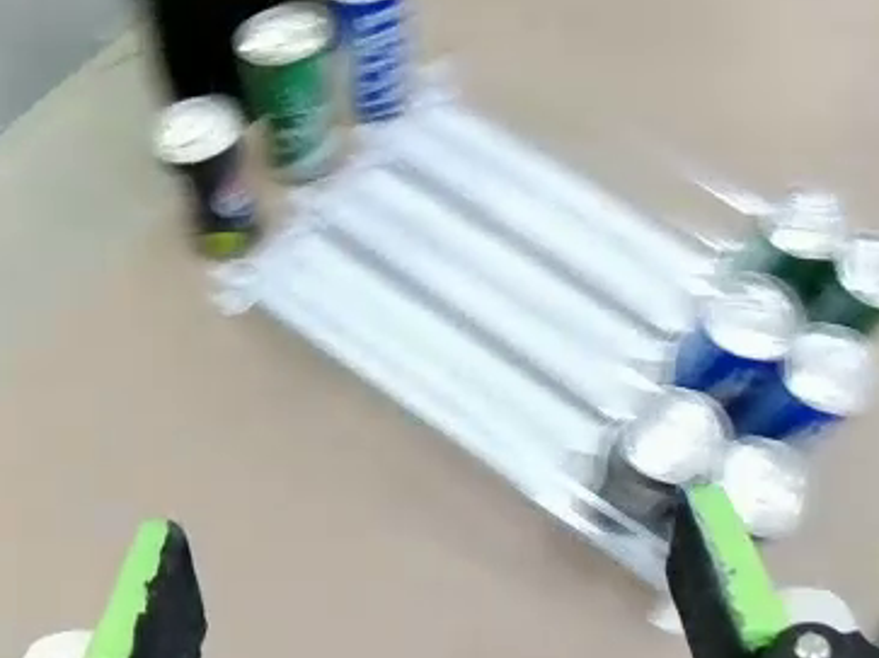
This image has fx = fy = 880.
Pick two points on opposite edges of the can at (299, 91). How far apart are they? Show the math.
Actual size ≈ 5.8 cm
Edge pixels: (247, 94), (332, 90)
Apparent size = sqrt((332 - 247)^2 + (94 - 90)^2) = 85 px
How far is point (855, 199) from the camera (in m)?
0.63
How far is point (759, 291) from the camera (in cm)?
43.7
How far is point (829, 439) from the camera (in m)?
0.54
